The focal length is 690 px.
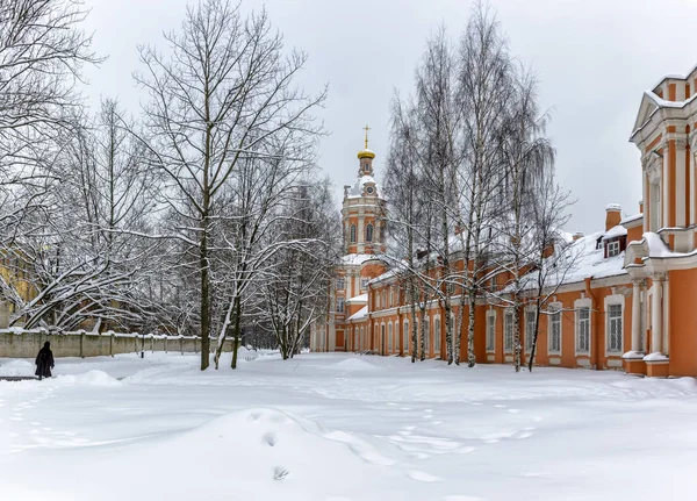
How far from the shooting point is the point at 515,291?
24266 mm

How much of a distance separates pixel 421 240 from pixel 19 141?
52.2ft

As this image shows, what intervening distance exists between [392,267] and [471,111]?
23.6 feet

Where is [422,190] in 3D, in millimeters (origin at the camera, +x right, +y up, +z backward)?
(2764, 2264, -25953)

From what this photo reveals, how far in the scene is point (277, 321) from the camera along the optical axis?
38.5m

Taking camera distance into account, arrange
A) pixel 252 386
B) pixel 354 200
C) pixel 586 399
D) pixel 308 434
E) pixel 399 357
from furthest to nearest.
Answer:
pixel 354 200
pixel 399 357
pixel 252 386
pixel 586 399
pixel 308 434

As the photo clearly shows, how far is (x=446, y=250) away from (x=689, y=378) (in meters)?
9.52

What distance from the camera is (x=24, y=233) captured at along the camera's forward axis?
879 inches

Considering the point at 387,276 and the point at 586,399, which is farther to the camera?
the point at 387,276

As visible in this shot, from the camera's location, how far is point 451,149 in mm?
24781

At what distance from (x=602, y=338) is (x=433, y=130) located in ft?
32.7

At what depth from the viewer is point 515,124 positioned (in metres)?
24.1

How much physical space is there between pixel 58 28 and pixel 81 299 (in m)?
18.9

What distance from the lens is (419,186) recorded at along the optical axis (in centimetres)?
2545

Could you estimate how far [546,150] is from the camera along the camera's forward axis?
24.1 meters

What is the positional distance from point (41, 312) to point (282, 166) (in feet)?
42.2

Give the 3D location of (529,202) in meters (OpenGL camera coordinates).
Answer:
(6.30, 1.66, -24.16)

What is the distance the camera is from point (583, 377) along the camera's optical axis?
21.0 metres

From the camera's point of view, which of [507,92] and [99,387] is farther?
[507,92]

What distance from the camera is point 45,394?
48.7 ft

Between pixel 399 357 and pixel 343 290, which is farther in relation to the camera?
pixel 343 290

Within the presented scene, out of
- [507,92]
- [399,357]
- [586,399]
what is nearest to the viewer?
[586,399]

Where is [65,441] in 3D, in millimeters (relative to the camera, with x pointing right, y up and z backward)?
(-3284, -2212, -8039)
